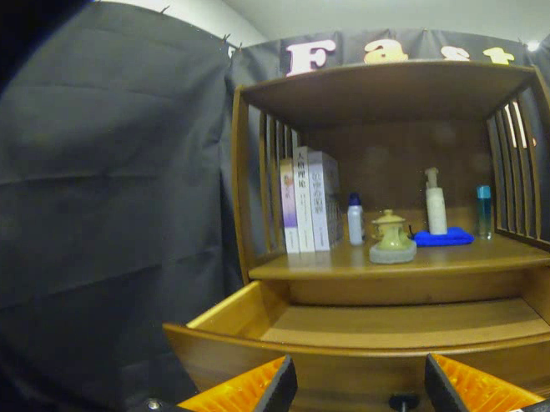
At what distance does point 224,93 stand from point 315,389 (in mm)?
1476

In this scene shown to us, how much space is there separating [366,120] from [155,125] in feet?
2.724

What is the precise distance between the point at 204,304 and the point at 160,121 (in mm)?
864

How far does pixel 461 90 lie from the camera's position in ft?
1.341

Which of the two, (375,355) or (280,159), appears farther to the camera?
(280,159)

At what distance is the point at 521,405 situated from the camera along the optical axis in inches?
1.56

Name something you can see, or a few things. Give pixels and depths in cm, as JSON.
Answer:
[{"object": "small lidded pot", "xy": [391, 238], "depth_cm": 41.2}]

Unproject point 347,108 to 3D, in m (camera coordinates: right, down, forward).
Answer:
(0.148, -0.262, 0.578)

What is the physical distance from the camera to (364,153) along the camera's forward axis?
71.0cm

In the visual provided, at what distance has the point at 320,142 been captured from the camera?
0.763 metres

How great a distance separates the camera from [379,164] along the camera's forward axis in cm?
69.2

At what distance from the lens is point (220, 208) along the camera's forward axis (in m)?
1.140

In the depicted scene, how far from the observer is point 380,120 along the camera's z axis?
65.6cm

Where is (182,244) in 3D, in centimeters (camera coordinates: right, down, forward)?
(-36.4, 15.4, 100.7)

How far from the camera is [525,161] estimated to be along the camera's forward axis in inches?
14.29

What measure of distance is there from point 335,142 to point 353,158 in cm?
7.7

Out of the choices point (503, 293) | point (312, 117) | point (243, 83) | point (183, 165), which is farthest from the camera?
point (243, 83)

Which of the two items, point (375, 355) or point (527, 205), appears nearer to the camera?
point (375, 355)
